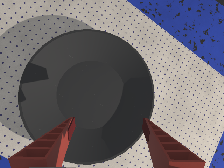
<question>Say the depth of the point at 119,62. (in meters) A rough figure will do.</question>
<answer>0.20 meters</answer>
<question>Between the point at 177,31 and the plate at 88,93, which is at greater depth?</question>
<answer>the point at 177,31</answer>
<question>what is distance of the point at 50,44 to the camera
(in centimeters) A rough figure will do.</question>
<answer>17 centimeters</answer>
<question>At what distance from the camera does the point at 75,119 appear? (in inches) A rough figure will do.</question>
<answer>7 inches</answer>
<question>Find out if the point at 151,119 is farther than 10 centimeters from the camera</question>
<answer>yes</answer>
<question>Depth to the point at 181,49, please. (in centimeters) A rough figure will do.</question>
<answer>24 centimeters</answer>
